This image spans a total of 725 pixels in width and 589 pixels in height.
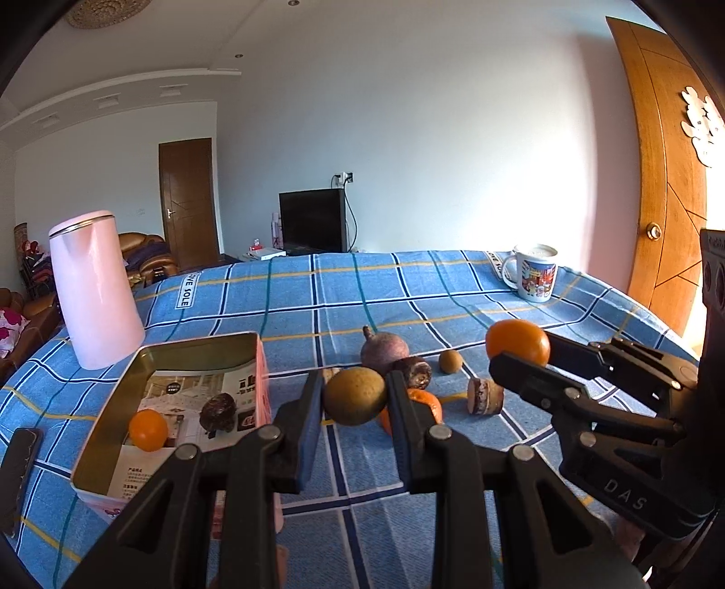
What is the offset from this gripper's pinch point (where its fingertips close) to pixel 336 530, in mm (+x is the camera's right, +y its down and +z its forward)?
(-11, 101, 0)

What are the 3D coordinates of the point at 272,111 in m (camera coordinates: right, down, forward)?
(-0.809, -1.953, 2.130)

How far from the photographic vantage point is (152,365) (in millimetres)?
256

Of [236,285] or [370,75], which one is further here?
[370,75]

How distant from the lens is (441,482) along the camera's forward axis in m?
0.064

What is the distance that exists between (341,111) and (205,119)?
3.177m

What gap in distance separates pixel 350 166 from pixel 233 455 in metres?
1.894

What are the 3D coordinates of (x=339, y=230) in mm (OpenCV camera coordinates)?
(-98, -498, 1695)

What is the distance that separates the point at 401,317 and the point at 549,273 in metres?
0.303

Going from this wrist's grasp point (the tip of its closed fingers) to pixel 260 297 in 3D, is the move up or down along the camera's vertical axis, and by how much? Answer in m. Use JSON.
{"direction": "up", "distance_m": 0.055}

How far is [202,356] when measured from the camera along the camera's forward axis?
10.71 inches

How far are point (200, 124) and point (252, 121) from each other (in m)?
1.580

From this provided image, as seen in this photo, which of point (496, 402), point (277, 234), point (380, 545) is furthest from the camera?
point (277, 234)

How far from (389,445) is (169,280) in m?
0.488

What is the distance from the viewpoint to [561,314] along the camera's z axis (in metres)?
0.392

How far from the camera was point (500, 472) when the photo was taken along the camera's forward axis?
0.200ft

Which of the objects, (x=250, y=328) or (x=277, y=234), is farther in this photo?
(x=277, y=234)

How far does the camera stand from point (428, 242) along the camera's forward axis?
57.31 inches

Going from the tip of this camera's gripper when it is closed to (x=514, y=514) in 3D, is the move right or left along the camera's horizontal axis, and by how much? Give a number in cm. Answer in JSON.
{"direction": "right", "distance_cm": 4.1}

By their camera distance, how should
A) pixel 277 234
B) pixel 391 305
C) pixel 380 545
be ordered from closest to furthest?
pixel 380 545, pixel 391 305, pixel 277 234

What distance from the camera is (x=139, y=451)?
163 millimetres

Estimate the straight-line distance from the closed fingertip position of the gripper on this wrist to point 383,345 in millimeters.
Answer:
136

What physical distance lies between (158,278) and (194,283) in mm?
2884

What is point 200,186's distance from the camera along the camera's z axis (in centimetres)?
352.8

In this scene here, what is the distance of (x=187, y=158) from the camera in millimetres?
3201

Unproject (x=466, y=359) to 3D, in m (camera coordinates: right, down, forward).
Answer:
(0.129, 0.057, 0.299)

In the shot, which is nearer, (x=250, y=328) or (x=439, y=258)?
(x=250, y=328)
